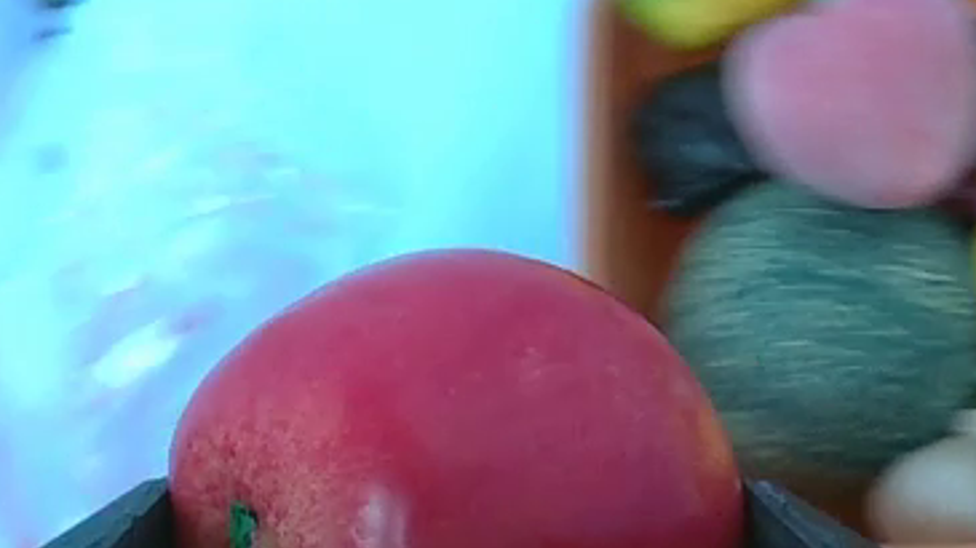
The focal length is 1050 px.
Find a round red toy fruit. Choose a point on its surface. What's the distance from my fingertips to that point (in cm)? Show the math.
Where the fingertips would meet: at (456, 495), depth ~ 14.9 cm
Round red toy fruit: at (458, 485), depth ~ 10.9 cm
Ahead = object depth - fingertip depth = 10.9 - 14.9 = -4.0 cm
Right of the fingertips ~ 0.1 cm
Down from the fingertips ~ -0.6 cm
Total distance = sqrt(ahead**2 + right**2 + down**2) = sqrt((-4.0)**2 + 0.1**2 + (-0.6)**2) = 4.0 cm
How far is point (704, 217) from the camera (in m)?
0.394
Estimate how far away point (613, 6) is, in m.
0.389
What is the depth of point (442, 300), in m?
0.122
